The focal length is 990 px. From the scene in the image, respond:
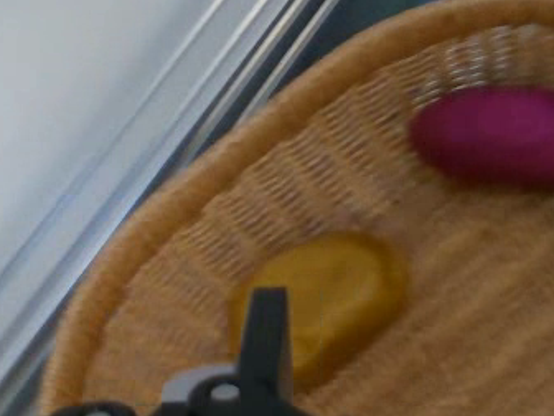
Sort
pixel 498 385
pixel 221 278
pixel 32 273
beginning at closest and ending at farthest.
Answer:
pixel 498 385, pixel 221 278, pixel 32 273

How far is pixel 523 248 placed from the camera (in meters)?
0.491

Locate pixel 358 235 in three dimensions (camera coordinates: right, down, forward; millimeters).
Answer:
(39, 13, 476)

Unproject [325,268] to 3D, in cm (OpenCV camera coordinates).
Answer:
(2.3, 2.8, 46.3)

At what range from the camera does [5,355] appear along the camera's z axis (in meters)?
0.589

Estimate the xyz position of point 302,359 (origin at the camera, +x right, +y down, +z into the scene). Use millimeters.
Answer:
(12, 67, 452)

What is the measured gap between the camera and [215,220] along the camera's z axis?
0.506 metres

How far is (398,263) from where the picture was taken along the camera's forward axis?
469 mm

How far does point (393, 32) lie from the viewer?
49.7 cm

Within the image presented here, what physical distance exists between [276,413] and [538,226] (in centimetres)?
38.8

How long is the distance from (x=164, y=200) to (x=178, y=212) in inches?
0.44

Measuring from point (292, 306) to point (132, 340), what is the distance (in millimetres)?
87

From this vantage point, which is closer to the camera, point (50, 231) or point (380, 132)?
point (380, 132)

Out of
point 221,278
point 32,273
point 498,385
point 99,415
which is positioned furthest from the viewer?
point 32,273

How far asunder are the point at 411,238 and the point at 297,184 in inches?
2.56

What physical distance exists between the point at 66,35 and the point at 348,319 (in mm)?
269

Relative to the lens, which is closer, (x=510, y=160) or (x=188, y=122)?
(x=510, y=160)

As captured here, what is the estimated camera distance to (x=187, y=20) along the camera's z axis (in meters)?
0.675

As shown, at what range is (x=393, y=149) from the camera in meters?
0.526

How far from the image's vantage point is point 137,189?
61.6cm

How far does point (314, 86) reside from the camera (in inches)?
19.55

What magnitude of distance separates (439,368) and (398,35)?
6.52 inches

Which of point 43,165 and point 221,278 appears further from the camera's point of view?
point 43,165
